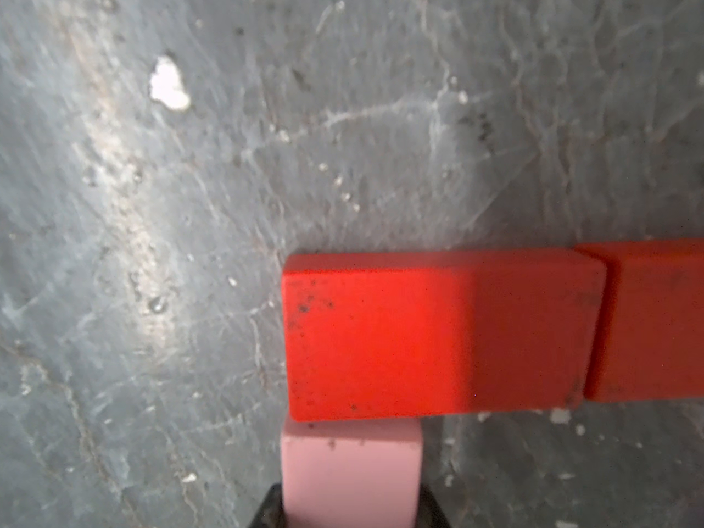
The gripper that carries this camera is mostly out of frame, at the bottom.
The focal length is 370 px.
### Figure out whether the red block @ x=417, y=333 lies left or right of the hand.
right

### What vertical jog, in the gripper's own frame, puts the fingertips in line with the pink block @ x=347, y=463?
up: 23 mm

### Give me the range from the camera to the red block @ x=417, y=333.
roughly 71 mm

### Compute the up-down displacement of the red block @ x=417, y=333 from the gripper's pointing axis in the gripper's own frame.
up: 50 mm

